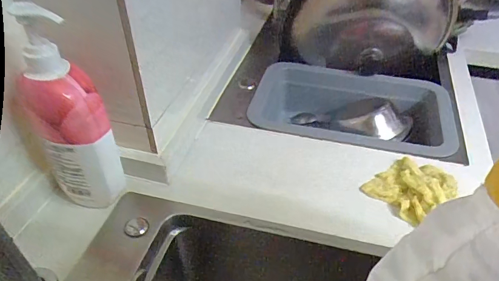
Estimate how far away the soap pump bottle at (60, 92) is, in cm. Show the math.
Edge pixels: (16, 1), (107, 207)
True size ≈ 27.4 cm
Size in pixels = √((107 - 16)² + (207 - 1)²) = 225 px
Focal length ≈ 390 px
Distance from the camera = focal length × true size / size in pixels = 390 × 27.4 / 225 = 47.5 cm
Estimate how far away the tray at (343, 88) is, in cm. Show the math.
Edge pixels: (252, 97), (458, 131)
True size ≈ 42.4 cm
Size in pixels = √((458 - 252)² + (131 - 97)²) = 209 px
Distance from the camera = focal length × true size / size in pixels = 390 × 42.4 / 209 = 79.1 cm
